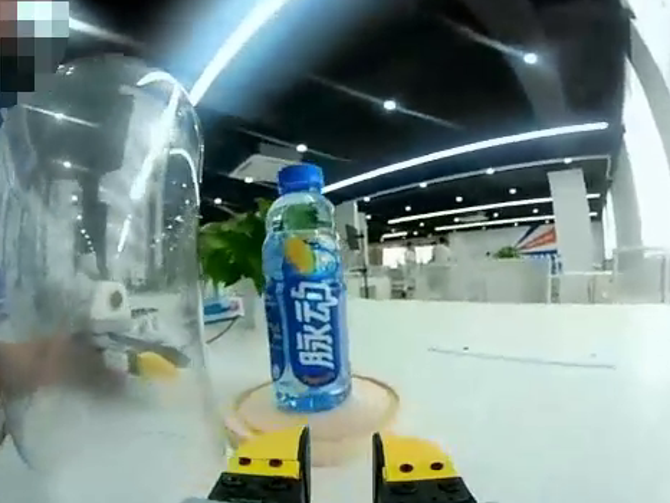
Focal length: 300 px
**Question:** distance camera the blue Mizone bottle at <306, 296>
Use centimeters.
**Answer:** 22.8 centimeters.

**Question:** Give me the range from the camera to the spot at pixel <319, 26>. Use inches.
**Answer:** 79.2 inches.

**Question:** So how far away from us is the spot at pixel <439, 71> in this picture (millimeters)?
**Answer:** 2477 millimeters.

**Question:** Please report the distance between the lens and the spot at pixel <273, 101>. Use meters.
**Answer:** 2.998 meters.

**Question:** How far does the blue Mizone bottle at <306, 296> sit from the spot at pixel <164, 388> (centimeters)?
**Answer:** 24.2 centimeters.

